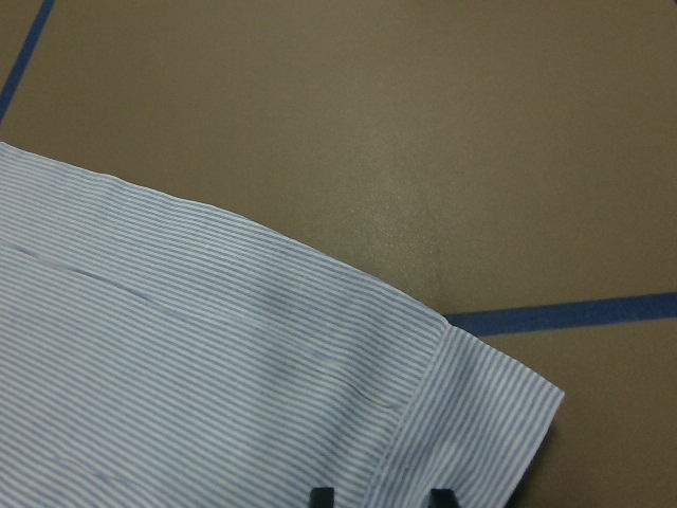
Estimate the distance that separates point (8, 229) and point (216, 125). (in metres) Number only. 0.115
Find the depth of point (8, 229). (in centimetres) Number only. 24.2
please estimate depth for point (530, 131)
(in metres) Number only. 0.233
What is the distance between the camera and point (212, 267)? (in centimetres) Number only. 21.5
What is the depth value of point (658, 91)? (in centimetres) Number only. 23.6
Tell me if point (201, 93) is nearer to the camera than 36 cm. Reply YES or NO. YES
